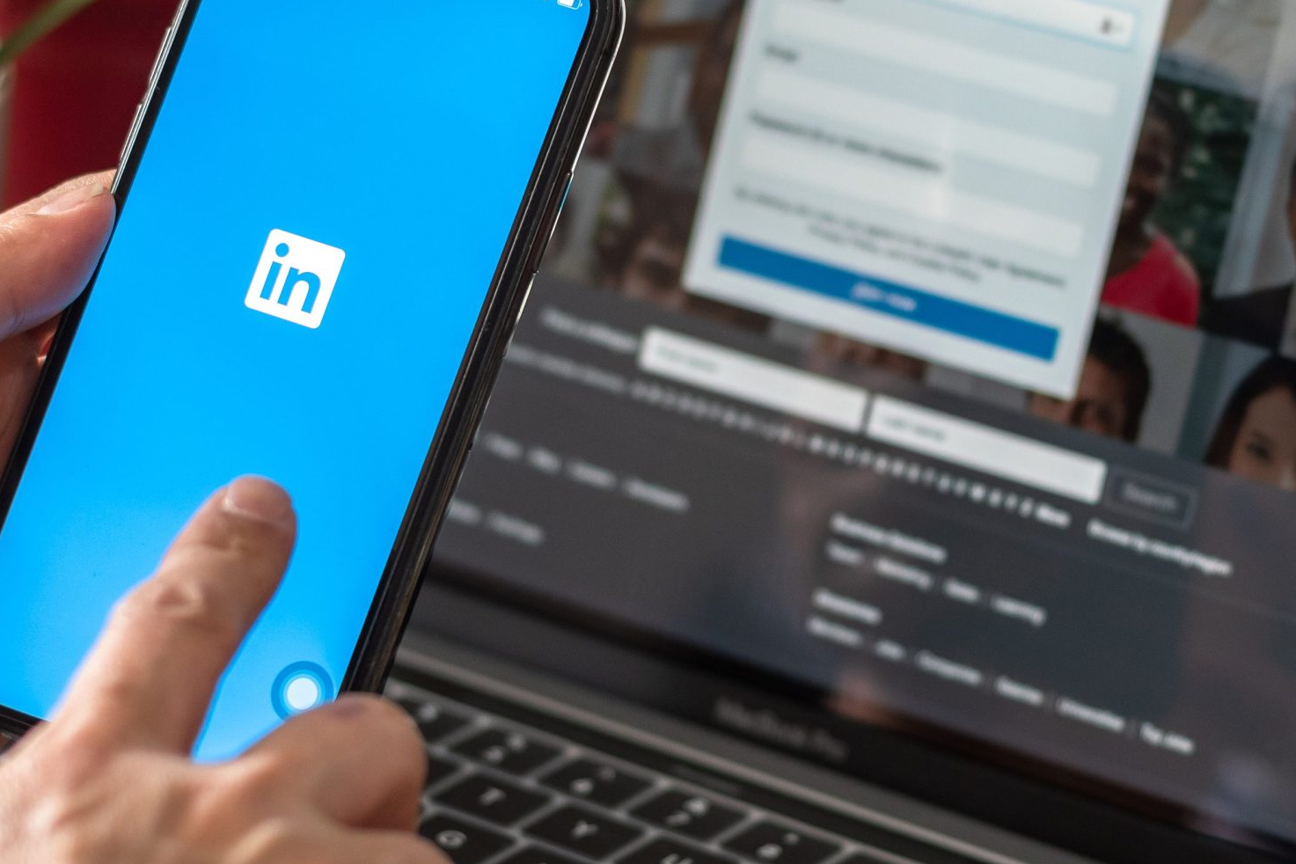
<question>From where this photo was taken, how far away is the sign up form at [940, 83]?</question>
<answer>21.8 in</answer>
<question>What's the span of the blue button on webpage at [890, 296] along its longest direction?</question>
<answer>2.6 in</answer>
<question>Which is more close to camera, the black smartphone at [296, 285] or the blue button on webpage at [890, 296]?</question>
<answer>The black smartphone</answer>
